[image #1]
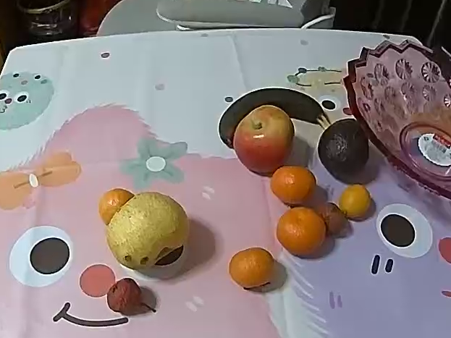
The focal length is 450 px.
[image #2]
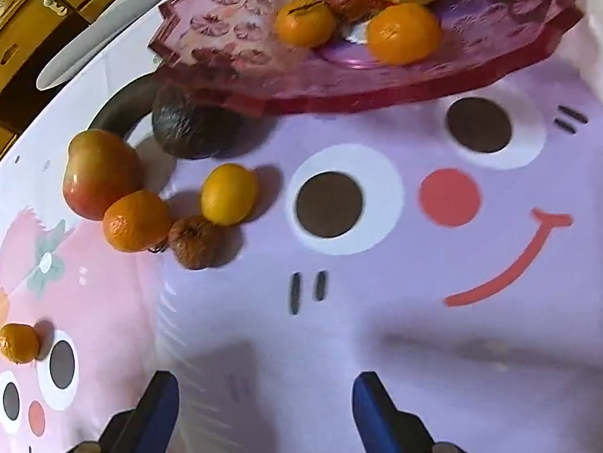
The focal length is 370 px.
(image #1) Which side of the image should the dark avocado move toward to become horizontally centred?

left

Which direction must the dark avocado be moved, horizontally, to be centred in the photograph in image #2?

right

